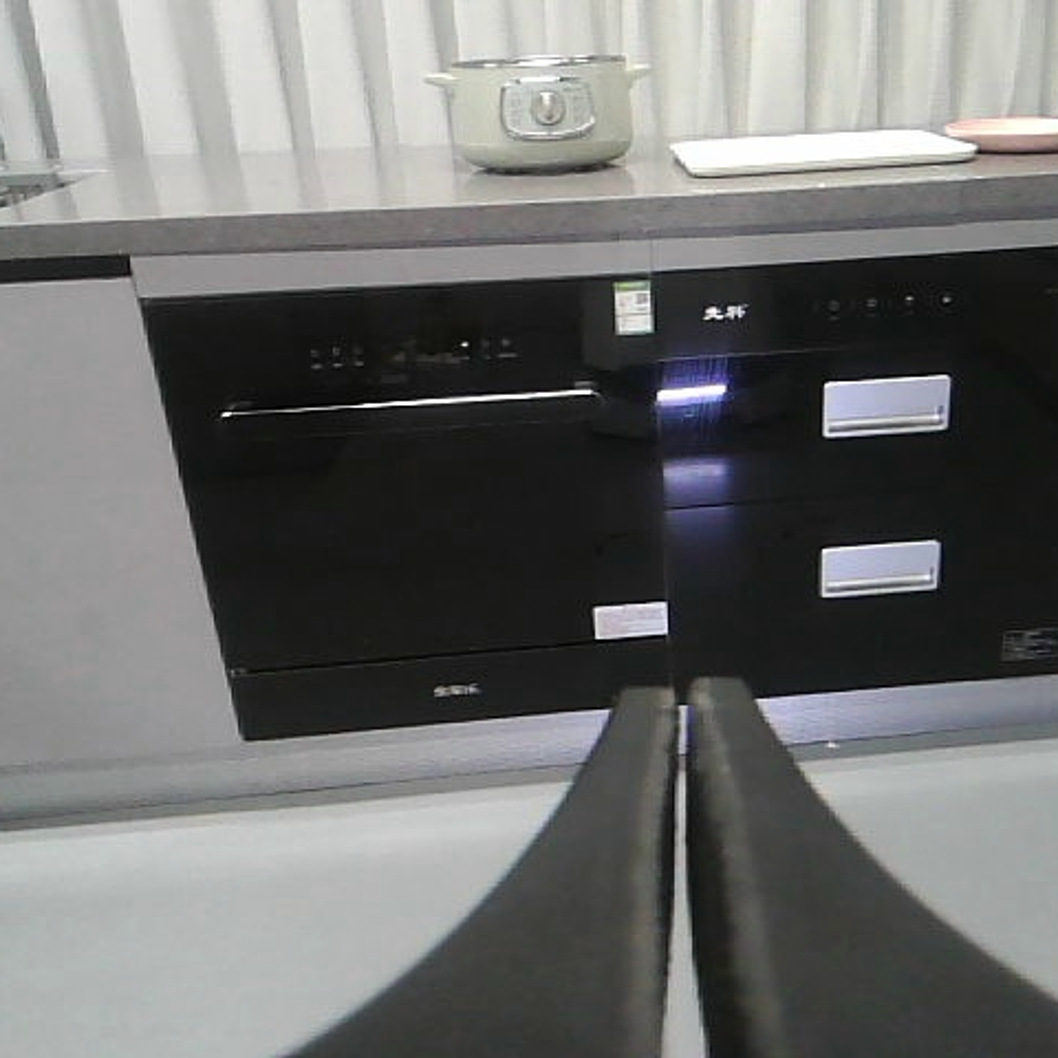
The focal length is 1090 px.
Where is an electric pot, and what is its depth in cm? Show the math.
Pixel: (534, 111)
Edge pixels: (450, 113), (629, 113)
Apparent size = 629 - 450 = 179 px
Physical size ≈ 23.3 cm
Depth = focal length * physical size / apparent size = 1090 * 23.3 / 179 = 141.9 cm
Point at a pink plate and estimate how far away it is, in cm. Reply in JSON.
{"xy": [995, 133], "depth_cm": 144.5}
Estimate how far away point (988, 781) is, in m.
1.531
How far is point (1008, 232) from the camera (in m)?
1.313
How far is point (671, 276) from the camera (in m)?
1.294
